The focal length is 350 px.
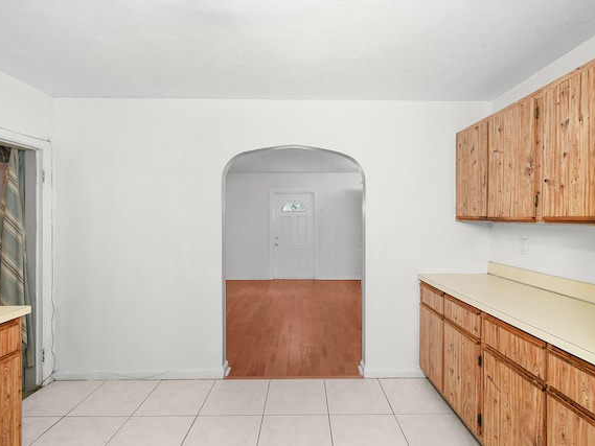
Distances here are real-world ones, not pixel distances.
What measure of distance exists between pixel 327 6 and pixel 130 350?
3.06 m

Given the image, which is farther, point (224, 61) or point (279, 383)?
point (279, 383)

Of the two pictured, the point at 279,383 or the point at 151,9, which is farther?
the point at 279,383

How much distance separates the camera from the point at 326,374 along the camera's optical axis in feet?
10.3

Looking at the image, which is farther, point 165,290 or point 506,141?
point 165,290

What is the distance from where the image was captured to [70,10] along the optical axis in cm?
180

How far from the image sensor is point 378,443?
2160mm

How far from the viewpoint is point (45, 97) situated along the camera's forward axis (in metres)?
2.99

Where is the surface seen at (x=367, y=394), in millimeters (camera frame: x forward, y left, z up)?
(2768, -565, -1379)

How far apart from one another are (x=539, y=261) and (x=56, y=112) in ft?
13.5

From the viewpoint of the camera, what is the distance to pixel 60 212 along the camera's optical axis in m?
3.08

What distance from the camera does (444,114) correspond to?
3083 mm

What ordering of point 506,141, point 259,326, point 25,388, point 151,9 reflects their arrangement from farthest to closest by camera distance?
point 259,326
point 25,388
point 506,141
point 151,9

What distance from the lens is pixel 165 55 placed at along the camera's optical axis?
2302mm

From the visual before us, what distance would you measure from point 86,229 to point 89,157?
2.09 ft

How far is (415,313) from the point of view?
3099mm

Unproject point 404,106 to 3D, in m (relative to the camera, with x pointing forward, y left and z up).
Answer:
(3.09, -0.96, 1.05)

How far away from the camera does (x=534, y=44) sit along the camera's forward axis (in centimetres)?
209

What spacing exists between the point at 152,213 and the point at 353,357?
2.42 meters

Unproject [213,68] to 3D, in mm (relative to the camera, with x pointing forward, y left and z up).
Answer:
(2479, 596, 1106)

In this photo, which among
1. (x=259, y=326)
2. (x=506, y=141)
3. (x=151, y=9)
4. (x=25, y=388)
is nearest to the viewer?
(x=151, y=9)

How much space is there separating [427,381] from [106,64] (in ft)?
11.6

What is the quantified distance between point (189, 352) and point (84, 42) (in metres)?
2.47
